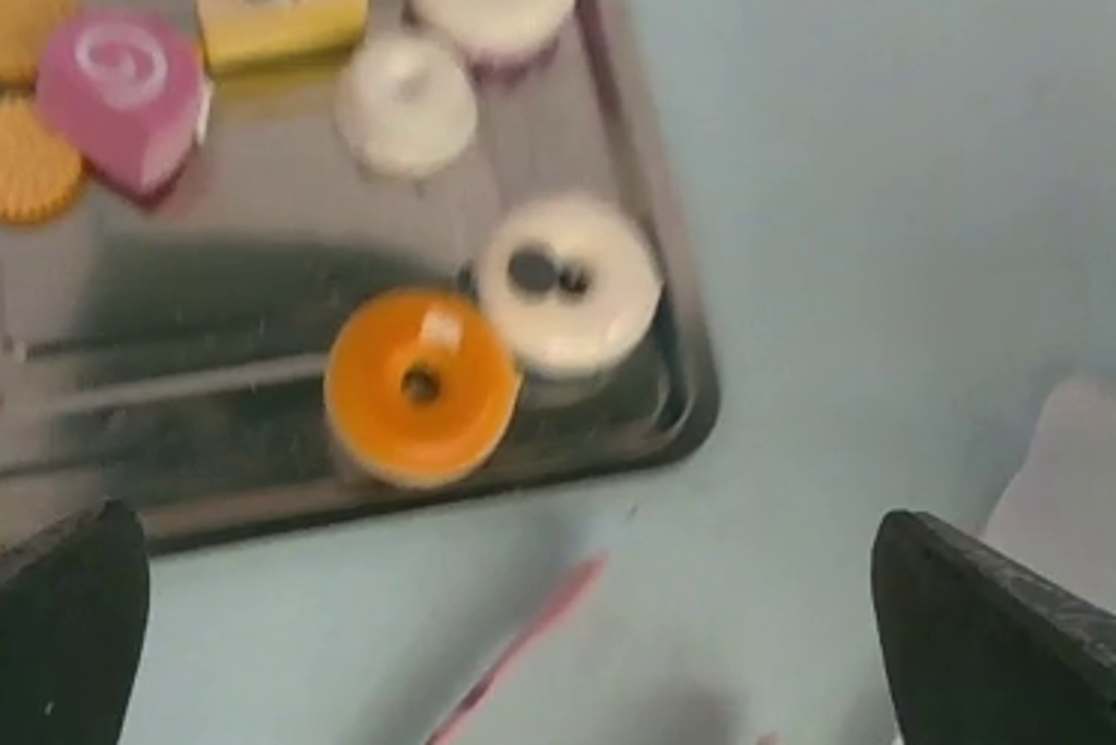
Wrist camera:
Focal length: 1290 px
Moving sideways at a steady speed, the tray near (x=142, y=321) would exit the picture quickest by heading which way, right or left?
Left
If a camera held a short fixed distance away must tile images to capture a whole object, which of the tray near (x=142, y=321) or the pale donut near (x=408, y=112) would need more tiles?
The tray
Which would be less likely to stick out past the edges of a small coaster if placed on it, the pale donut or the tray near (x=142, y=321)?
The pale donut
